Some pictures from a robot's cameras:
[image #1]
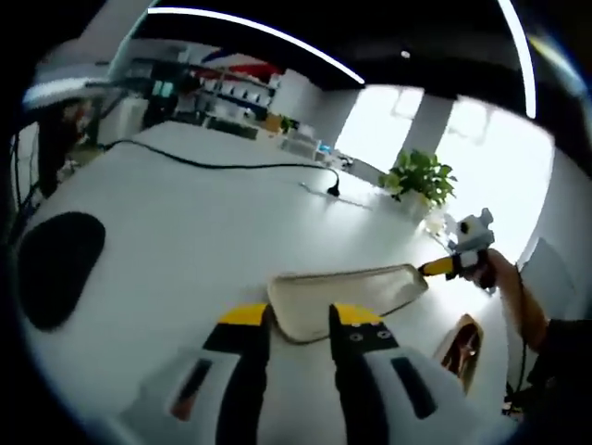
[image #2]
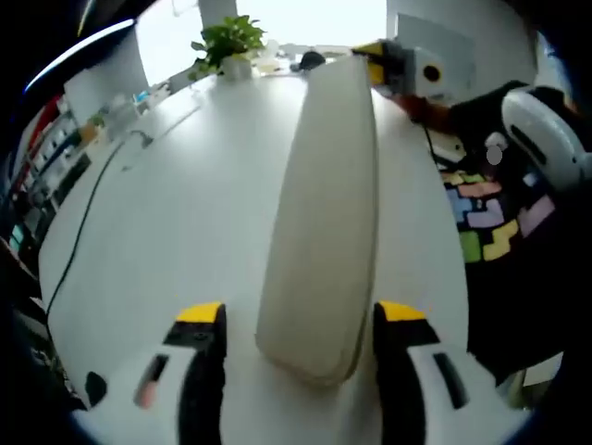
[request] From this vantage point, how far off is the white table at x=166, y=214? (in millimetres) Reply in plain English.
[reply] Close to 190 mm.
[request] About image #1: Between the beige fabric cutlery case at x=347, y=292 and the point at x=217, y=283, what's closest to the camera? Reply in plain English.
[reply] The point at x=217, y=283 sits closer.
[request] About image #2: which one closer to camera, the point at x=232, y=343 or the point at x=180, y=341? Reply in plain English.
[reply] The point at x=180, y=341 is in front.
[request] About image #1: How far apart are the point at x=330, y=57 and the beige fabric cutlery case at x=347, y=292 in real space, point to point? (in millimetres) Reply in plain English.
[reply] I'd say 3966 mm.
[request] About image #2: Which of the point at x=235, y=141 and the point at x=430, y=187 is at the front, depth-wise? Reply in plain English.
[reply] Looks like the point at x=430, y=187.
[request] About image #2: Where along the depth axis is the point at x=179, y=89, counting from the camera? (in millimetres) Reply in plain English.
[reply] 1502 mm, roughly.
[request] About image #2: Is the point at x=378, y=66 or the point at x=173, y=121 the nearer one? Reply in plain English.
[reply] The point at x=378, y=66 is closer to the camera.
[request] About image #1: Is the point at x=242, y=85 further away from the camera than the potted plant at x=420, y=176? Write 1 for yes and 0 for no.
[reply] 1
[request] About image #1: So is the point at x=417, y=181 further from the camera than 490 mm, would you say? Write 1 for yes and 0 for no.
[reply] 1
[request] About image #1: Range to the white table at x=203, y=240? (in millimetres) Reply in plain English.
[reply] About 152 mm from the camera.
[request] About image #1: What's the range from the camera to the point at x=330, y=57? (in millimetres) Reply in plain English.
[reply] 2627 mm, roughly.
